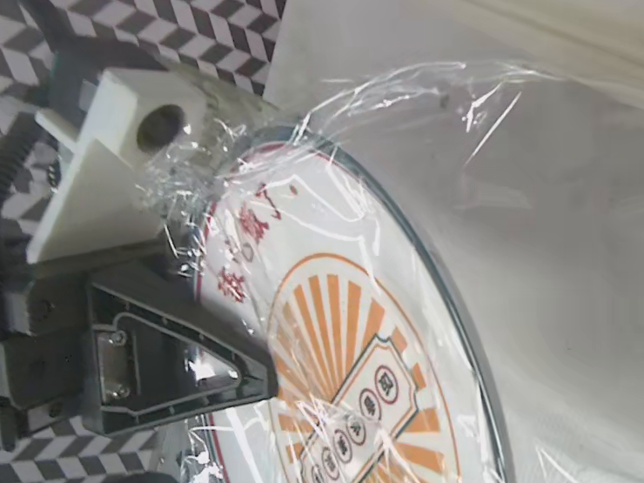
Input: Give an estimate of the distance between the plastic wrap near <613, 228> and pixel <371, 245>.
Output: approx. 0.176 m
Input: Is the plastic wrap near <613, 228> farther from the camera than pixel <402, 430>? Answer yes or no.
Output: yes
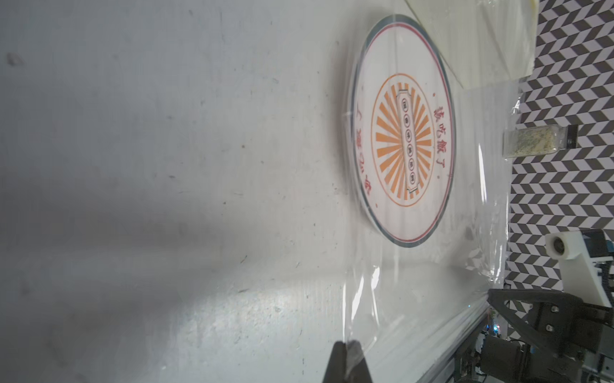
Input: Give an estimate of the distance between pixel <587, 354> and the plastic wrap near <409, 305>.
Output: approx. 0.170 m
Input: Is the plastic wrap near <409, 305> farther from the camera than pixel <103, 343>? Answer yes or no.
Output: yes
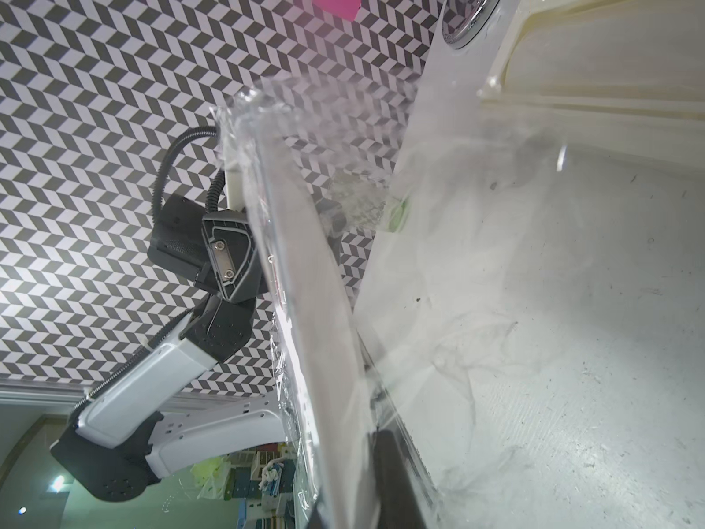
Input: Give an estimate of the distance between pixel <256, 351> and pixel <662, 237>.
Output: approx. 0.660 m
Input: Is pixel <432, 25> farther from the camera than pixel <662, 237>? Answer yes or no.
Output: yes
